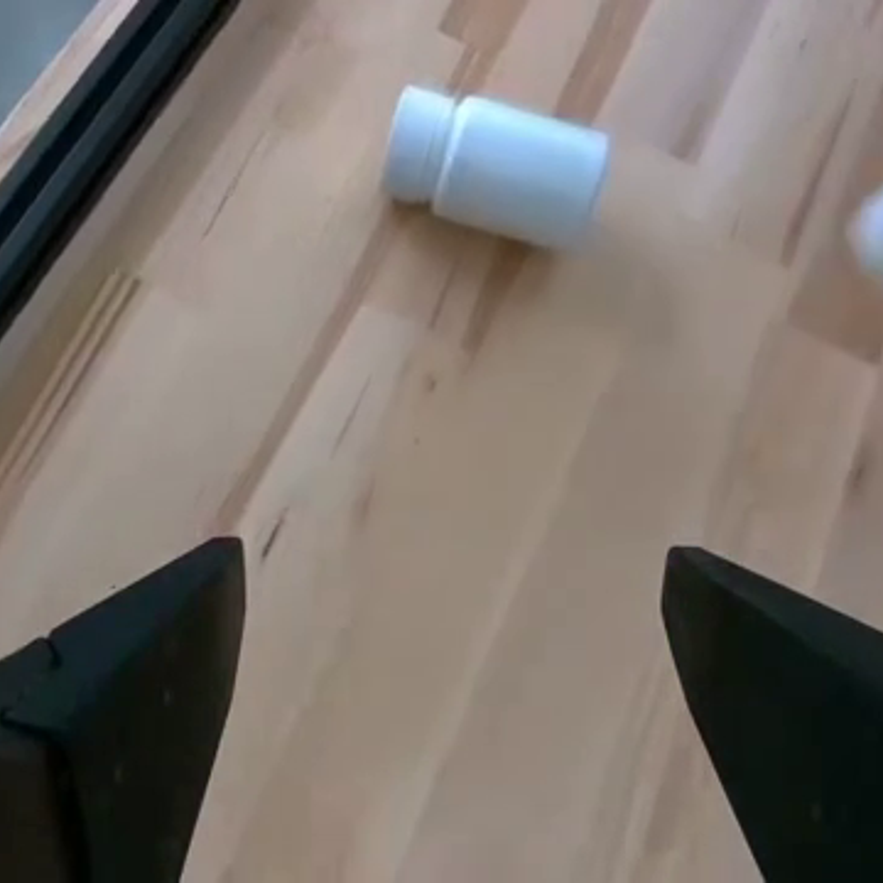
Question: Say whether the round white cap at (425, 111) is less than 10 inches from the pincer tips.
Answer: Yes

